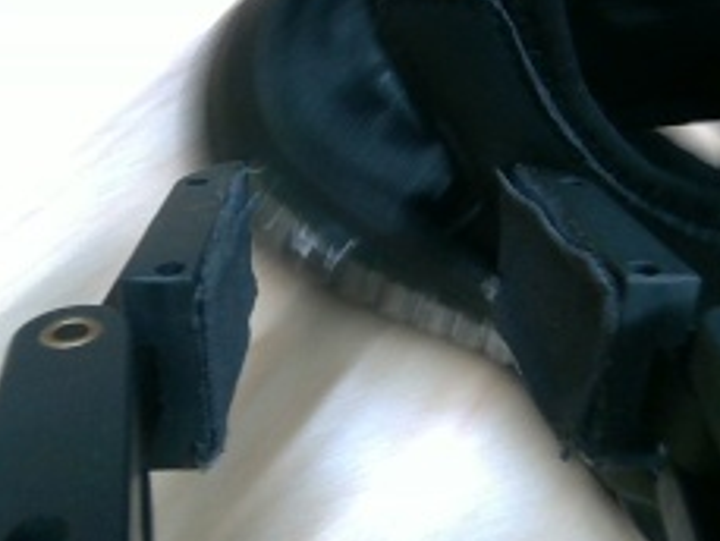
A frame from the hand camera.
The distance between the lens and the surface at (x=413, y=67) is 12.3 cm.
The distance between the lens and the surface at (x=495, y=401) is 14.9 cm.
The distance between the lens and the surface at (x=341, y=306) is 14.2 cm.
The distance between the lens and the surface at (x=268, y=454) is 13.0 cm.
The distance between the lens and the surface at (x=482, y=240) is 12.4 cm.
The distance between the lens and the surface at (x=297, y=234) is 12.9 cm.
